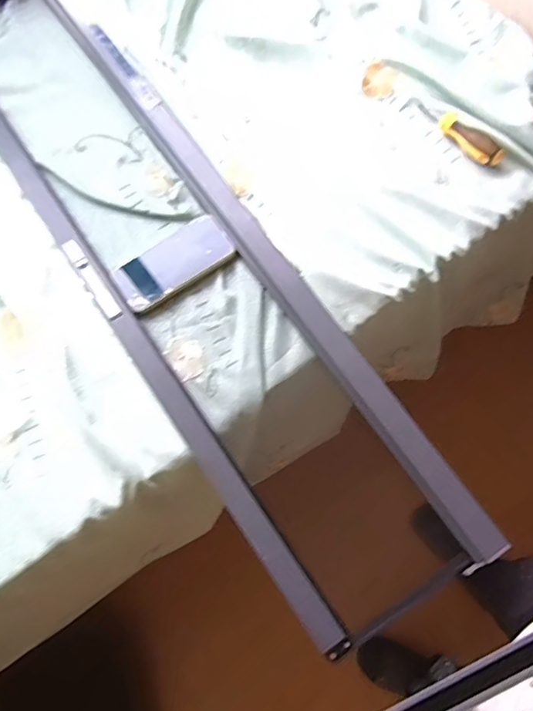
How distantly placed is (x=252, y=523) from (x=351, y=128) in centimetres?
59.8

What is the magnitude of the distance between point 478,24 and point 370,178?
0.338m

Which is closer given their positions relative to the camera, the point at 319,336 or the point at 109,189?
the point at 319,336

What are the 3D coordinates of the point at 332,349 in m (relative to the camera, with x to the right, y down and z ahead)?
(0.086, -0.004, 0.632)

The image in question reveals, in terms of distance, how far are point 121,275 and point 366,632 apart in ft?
1.825

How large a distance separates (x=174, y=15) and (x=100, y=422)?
0.667m

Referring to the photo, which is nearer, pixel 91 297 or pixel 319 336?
pixel 319 336

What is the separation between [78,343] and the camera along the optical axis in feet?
2.273

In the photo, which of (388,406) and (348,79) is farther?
(348,79)

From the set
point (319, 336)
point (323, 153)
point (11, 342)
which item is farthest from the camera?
point (323, 153)

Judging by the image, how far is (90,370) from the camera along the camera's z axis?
0.677 metres

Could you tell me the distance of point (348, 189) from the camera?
74.7 cm

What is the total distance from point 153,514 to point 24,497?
15.4cm

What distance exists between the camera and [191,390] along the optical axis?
0.663 m

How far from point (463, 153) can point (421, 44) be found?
197mm

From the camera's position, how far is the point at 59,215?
78.4cm

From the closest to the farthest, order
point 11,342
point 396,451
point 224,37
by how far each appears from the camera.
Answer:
point 396,451, point 11,342, point 224,37

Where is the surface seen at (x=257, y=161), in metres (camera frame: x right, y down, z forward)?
(-0.008, -0.280, 0.787)

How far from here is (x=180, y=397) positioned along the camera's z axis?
65.5 cm

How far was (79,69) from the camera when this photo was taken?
885 millimetres

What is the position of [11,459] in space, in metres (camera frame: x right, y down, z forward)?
(-0.312, 0.135, 0.663)

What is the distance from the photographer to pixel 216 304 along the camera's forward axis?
2.324 ft

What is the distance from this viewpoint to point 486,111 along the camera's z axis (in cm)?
74.9
